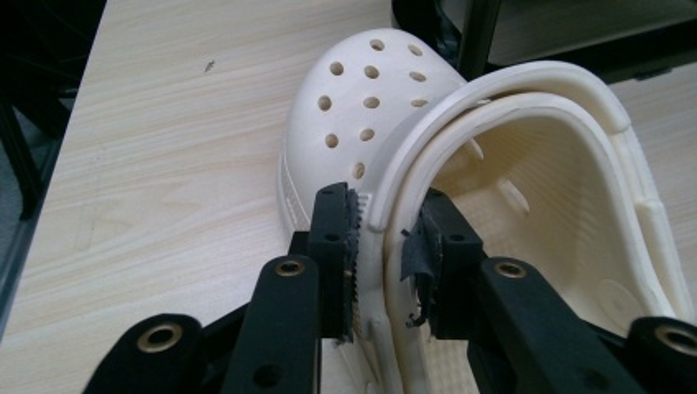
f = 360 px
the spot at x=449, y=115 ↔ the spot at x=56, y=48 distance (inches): 60.7
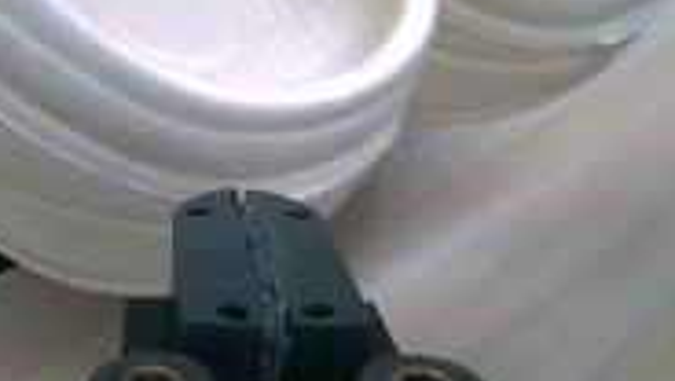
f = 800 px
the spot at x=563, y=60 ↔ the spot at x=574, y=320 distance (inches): 4.3
